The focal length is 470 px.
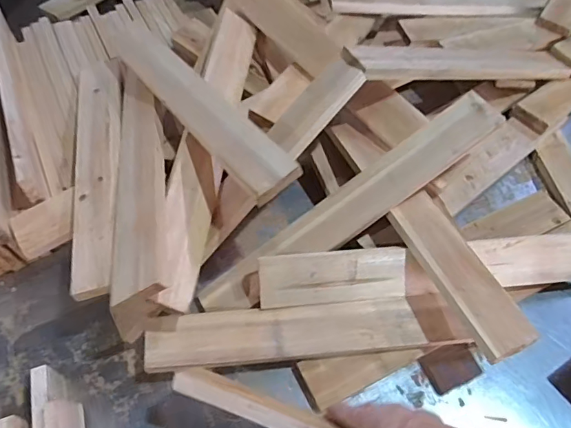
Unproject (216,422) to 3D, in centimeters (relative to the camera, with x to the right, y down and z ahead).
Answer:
(-8.8, 27.0, 60.1)

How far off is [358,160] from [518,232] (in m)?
0.288

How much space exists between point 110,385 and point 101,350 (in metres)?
0.051

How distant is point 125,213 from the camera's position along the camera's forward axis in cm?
62.0

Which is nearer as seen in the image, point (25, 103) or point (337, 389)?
point (337, 389)

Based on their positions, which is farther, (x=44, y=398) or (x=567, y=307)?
(x=567, y=307)

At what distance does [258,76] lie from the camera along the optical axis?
87.9 centimetres

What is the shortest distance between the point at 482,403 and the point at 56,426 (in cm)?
53.1

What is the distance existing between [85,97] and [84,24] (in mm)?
269

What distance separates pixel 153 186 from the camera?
0.632m

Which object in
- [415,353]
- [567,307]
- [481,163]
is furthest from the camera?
[481,163]

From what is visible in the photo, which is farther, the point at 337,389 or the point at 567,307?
the point at 567,307

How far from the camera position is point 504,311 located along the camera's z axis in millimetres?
578

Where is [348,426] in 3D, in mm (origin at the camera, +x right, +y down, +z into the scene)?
(68, 229, 498)

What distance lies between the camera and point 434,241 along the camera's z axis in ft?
2.087

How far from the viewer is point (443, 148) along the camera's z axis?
65.4 centimetres

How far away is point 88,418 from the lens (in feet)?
2.023

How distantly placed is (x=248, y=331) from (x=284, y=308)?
56 mm

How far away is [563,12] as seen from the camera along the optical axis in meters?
0.984

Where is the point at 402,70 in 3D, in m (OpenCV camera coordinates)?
(0.178, -0.217, 0.707)

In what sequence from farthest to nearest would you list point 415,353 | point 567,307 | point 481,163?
point 481,163 → point 567,307 → point 415,353

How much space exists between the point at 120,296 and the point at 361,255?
318 millimetres

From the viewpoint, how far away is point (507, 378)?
0.646 meters
